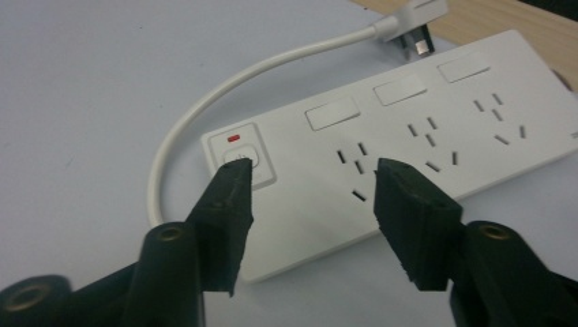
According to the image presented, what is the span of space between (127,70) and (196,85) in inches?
2.18

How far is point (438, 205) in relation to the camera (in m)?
0.073

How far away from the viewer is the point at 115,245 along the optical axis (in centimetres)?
17.1

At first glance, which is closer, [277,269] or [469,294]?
[469,294]

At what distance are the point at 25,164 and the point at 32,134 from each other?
0.022 m

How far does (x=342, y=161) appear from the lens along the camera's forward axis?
0.162 m

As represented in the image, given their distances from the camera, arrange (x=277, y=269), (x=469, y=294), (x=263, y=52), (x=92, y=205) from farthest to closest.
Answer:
1. (x=263, y=52)
2. (x=92, y=205)
3. (x=277, y=269)
4. (x=469, y=294)

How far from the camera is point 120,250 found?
17.0cm

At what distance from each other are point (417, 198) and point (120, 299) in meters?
0.073

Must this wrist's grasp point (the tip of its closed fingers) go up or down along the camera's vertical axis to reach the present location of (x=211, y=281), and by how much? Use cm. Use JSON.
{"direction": "down", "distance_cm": 2.1}

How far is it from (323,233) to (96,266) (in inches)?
5.13

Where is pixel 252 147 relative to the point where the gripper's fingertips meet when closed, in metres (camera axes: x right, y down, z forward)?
(-0.028, -0.017, 0.052)

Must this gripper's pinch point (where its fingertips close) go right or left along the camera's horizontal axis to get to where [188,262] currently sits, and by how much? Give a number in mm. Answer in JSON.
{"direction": "left", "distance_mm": 29}

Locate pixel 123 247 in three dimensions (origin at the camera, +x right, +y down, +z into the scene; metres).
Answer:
(-0.095, 0.048, 0.170)

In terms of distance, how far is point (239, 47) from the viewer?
8.78 inches

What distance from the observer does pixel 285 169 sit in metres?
0.161

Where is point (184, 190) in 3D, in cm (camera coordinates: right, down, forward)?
(-6.4, 1.6, 18.3)

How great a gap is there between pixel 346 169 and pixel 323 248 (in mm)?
44

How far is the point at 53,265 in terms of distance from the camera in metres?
0.168

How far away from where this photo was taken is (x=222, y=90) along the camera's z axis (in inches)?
7.35

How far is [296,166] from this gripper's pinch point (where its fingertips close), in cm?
5.0

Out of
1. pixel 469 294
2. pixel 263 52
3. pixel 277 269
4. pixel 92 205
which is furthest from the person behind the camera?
pixel 263 52

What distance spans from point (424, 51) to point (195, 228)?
19.9 centimetres

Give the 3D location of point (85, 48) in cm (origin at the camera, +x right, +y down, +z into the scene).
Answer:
(-15.5, -8.9, 22.5)

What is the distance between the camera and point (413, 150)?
0.537 ft

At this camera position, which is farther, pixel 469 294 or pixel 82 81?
pixel 82 81

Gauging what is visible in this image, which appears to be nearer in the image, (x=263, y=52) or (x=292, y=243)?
(x=292, y=243)
